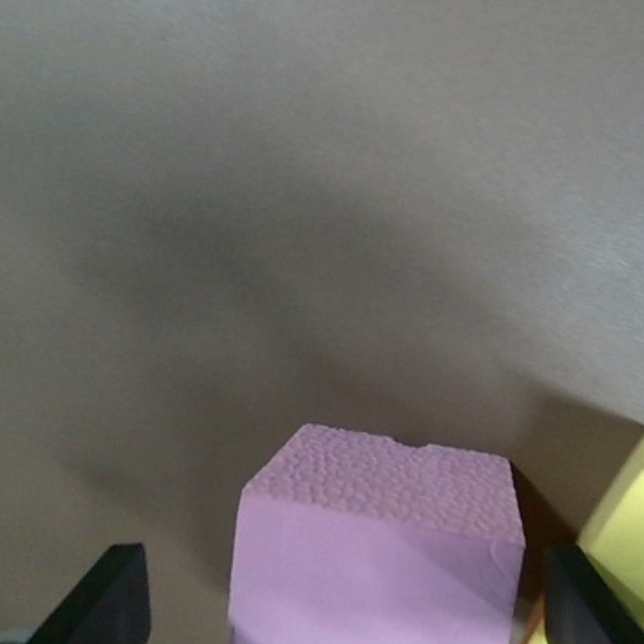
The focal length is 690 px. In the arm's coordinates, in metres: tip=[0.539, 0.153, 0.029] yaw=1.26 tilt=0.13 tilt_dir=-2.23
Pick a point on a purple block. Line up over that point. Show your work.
Purple block: pixel (380, 546)
Where the gripper would land: (348, 549)
Offset right in the picture ≈ 0.011 m
Offset up in the picture ≈ 0.012 m
Picture right, in the arm's axes = (cos(yaw), sin(yaw)) = (cos(1.26), sin(1.26)) = (0.306, 0.952)
Picture up, in the arm's axes = (-sin(yaw), cos(yaw)) = (-0.952, 0.306)
Move = offset right × picture right + offset up × picture up = 0.011 × (0.306, 0.952) + 0.012 × (-0.952, 0.306) = (-0.008, 0.014) m
Target = tip + move = (0.539, 0.153) + (-0.008, 0.014) = (0.531, 0.167) m
Distance to move = √((-0.008)² + 0.014²) = 0.016 m
Already lined up (within 0.02 m)? 0.016 < 0.02, so yes
